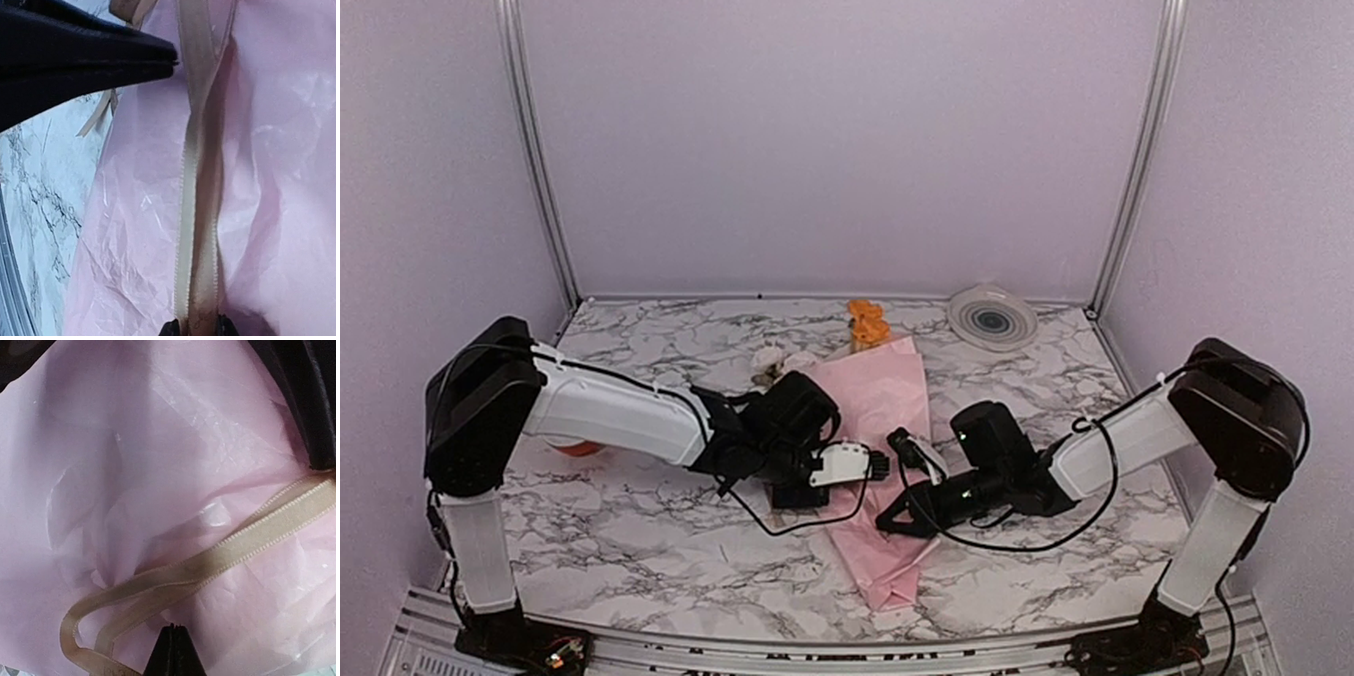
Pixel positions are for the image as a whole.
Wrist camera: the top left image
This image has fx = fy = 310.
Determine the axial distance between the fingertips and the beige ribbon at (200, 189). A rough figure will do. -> 0.02 meters.
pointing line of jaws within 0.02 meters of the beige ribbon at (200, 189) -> Nope.
